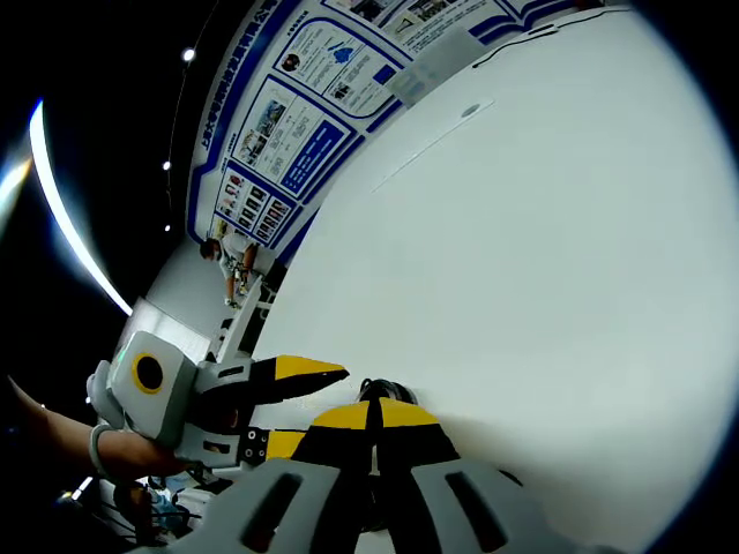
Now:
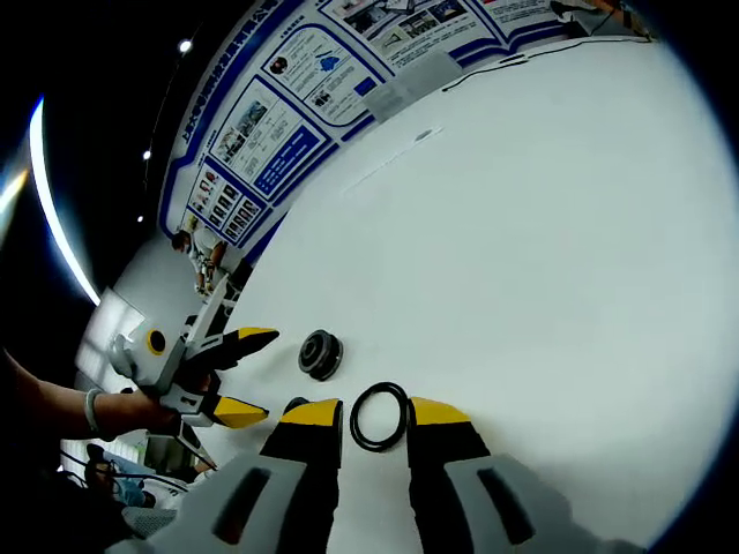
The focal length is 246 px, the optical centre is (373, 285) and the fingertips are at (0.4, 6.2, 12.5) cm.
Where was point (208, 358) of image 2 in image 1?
[229, 394]
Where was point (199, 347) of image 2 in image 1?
[216, 377]
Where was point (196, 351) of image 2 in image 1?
[212, 383]
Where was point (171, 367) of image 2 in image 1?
[175, 407]
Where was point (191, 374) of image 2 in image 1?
[209, 411]
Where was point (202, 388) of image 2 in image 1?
[230, 425]
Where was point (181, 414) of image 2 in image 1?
[212, 469]
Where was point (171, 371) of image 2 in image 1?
[176, 412]
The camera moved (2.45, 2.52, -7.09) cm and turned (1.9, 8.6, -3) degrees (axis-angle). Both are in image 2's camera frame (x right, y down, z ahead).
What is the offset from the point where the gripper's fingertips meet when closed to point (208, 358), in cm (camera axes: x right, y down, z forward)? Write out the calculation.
Same point in image 1: (229, 394)
Lens distortion: too large to triangulate
Estimated depth ≈ 21.9 cm
Right of the camera ≈ -18.4 cm
Down from the camera ≈ 8.1 cm
From the fingertips = (right, down, depth) - fingertips = (-18.4, 8.1, 21.9) - (0.4, 6.2, 12.5) = (-18.8, 1.9, 9.4) cm
Would the fingertips close on that exact spot? no
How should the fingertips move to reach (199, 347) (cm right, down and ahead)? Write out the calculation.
Same point in image 1: (216, 377)
Lens distortion: too large to triangulate
Estimated depth ≈ 22.1 cm
Right of the camera ≈ -19.9 cm
Down from the camera ≈ 7.1 cm
From the fingertips = (right, down, depth) - fingertips = (-19.9, 7.1, 22.1) - (0.4, 6.2, 12.5) = (-20.3, 0.9, 9.6) cm
Would the fingertips close on that exact spot? no
